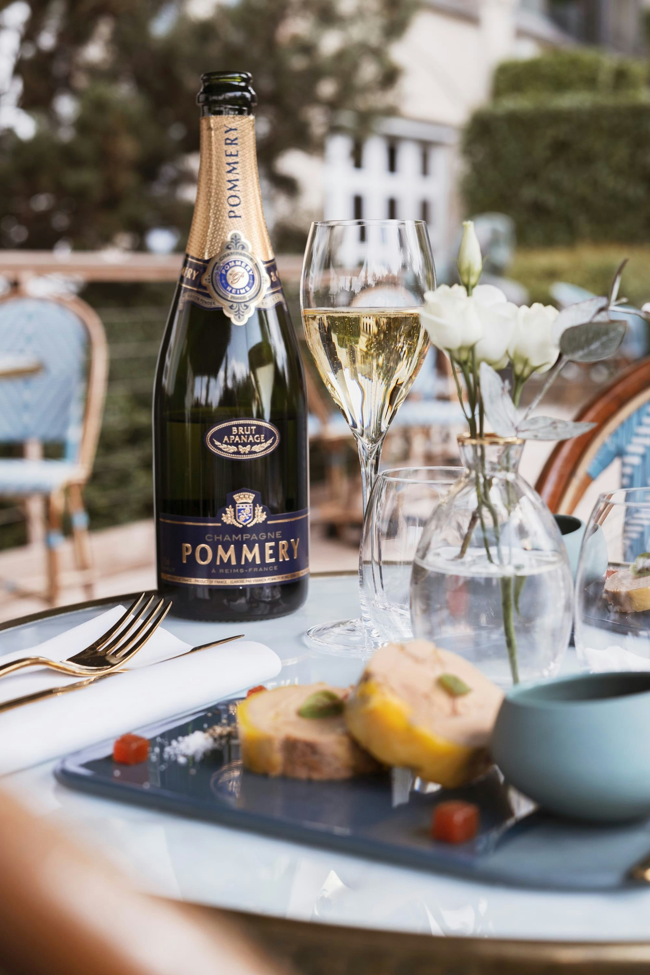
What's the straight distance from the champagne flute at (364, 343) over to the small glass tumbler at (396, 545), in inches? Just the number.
5.7

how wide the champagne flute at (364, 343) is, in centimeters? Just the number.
7.0

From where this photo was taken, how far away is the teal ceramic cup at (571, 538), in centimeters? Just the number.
87.6

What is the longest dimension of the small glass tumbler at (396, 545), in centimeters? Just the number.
10.0

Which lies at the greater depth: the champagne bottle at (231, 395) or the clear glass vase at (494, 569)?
champagne bottle

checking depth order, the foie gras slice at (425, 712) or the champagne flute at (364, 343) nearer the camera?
foie gras slice

